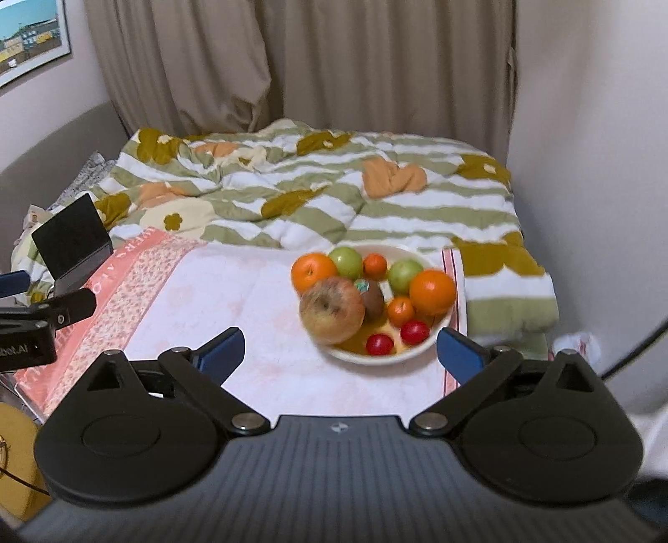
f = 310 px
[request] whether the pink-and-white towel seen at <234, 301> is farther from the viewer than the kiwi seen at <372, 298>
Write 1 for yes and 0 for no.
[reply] 1
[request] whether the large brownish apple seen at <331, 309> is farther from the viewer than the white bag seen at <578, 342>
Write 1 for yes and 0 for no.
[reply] 0
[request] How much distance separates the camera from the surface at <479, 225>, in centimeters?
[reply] 80.8 centimeters from the camera.
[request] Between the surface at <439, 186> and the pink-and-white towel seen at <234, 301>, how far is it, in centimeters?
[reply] Roughly 76.3 centimeters.
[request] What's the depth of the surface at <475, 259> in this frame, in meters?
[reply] 0.603 meters, roughly.
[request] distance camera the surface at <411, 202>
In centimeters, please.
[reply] 93.0 centimeters from the camera.
